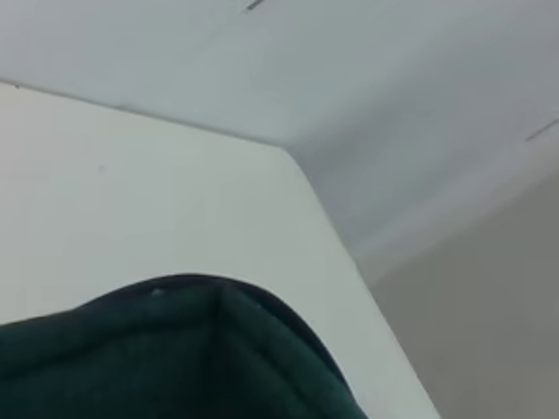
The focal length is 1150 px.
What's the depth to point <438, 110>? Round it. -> Somewhere near 103 cm.
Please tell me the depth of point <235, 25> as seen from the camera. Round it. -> Somewhere near 67 cm.
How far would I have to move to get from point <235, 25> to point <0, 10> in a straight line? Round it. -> Estimated: 17 cm.
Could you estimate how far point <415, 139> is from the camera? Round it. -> About 108 cm.
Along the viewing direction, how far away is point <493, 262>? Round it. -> 162 cm or so.
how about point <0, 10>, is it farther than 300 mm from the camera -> yes
